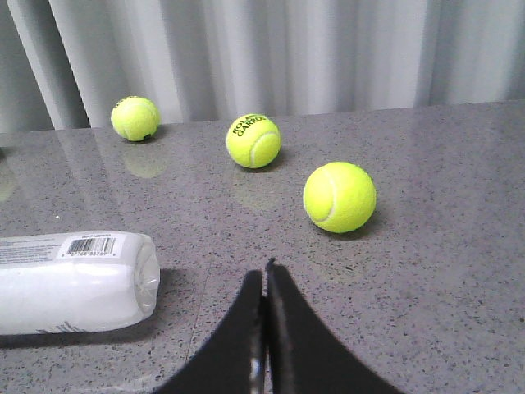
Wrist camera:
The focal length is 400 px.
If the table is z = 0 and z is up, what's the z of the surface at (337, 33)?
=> 11.4 centimetres
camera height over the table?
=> 24.8 centimetres
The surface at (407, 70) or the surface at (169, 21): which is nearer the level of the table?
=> the surface at (407, 70)
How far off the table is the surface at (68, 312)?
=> 4.1 centimetres
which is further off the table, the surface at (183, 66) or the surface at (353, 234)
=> the surface at (183, 66)
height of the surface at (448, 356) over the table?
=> 0.0 centimetres
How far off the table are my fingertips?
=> 15.9 centimetres
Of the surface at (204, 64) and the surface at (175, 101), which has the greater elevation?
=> the surface at (204, 64)
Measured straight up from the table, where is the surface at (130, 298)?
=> 4.1 centimetres
